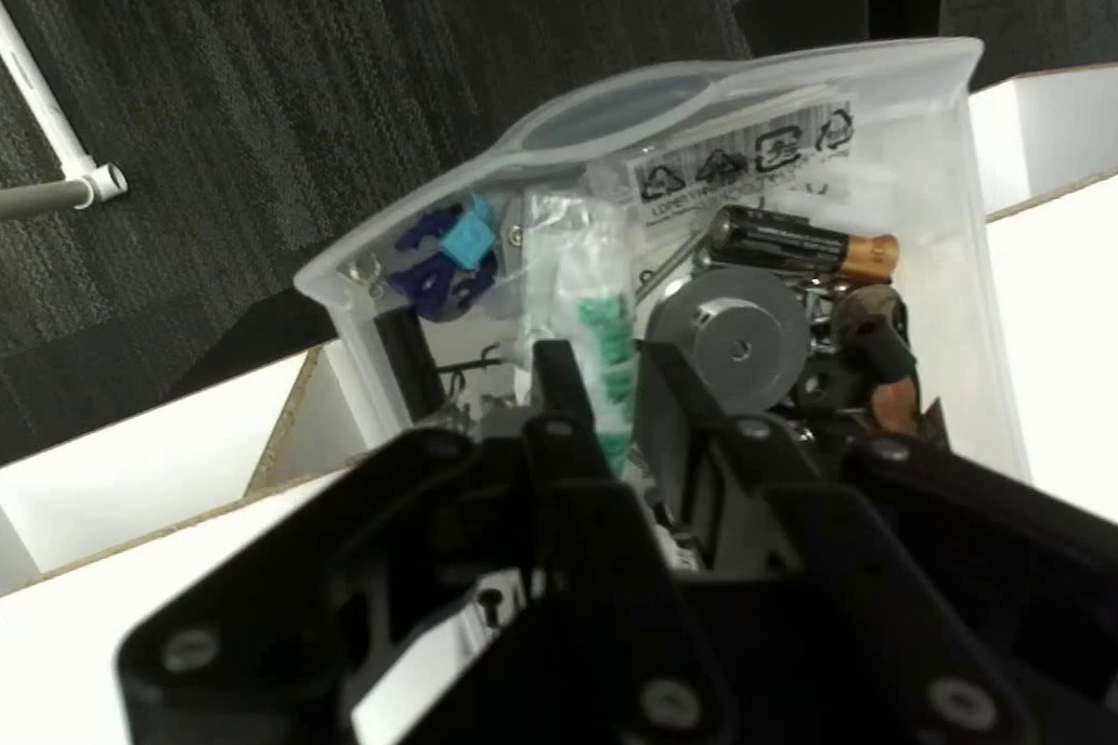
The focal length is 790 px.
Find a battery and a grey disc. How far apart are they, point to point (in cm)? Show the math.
Battery: pixel (767, 239), depth ≈ 21.5 cm
Grey disc: pixel (733, 323), depth ≈ 21.7 cm
Gap across the image ≈ 2.4 cm
Depth gap = 21.7 − 21.5 = 0.2 cm
Total distance = √(gap across the image² + depth gap²) = √(2.4² + 0.2²) = 2.4 cm
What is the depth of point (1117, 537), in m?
0.10
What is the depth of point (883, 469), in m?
0.12
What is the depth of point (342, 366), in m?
0.65
